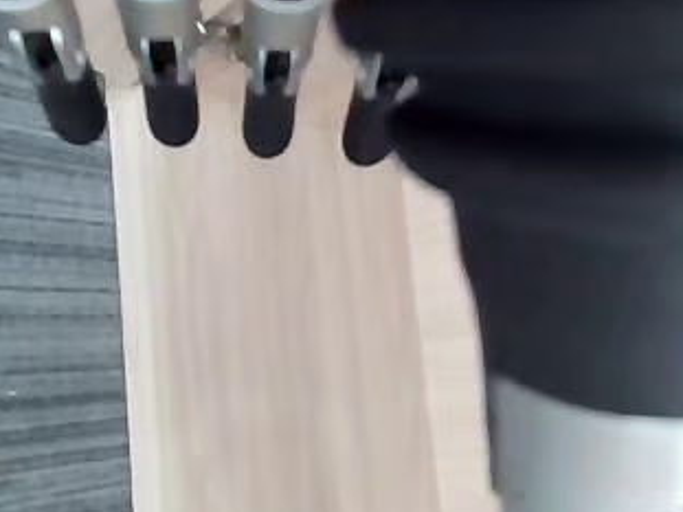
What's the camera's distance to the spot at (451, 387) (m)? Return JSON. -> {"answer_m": 0.713}
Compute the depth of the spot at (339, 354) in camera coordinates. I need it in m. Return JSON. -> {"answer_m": 0.652}
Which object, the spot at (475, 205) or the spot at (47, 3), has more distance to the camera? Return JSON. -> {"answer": "spot at (47, 3)"}
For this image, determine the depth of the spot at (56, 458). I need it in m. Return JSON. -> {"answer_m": 0.510}
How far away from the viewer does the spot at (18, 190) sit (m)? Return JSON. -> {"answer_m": 0.530}
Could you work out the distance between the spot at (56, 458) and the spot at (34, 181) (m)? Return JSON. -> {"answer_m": 0.232}
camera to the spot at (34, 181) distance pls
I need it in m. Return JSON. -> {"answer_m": 0.542}
